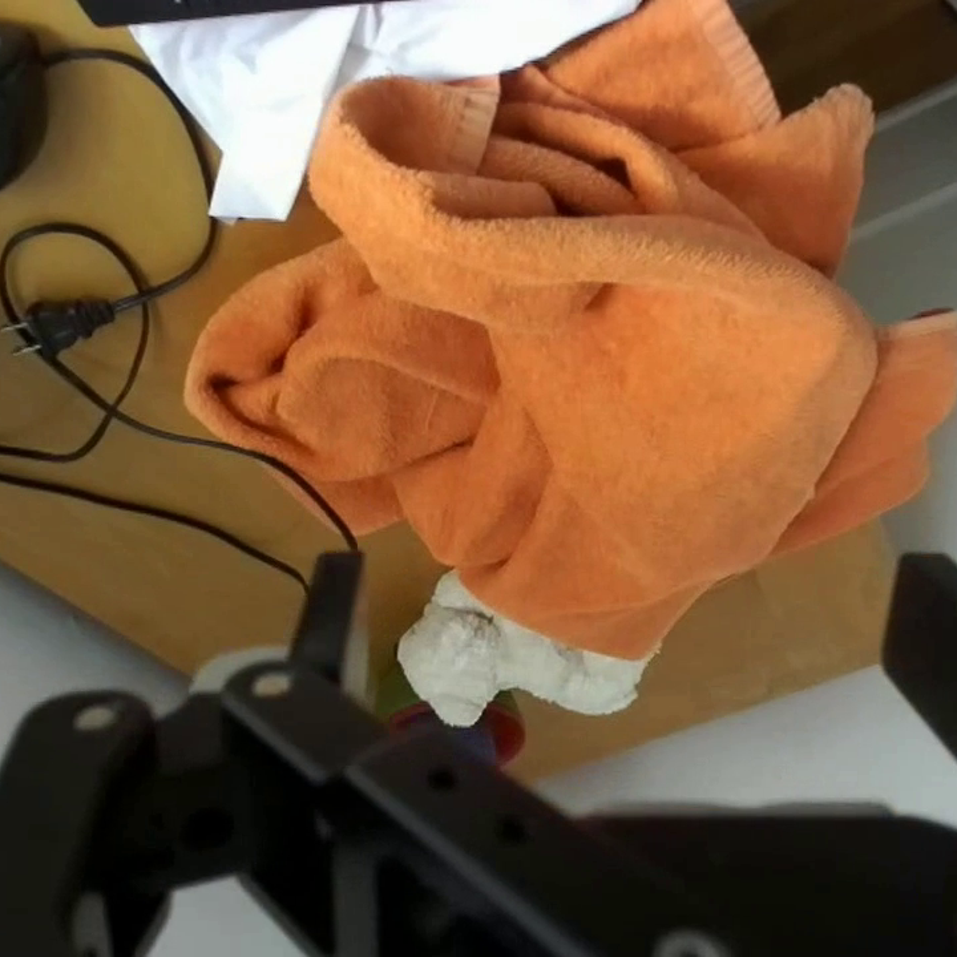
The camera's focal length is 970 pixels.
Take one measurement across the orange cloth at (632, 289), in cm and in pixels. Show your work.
Actual span ≈ 32.2 cm
Edges: (334, 507), (872, 115)
Span in pixels = √((872 - 334)² + (507 - 115)²) = 666 px
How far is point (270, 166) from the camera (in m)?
0.408
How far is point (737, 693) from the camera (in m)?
0.838
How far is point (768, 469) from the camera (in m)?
0.422
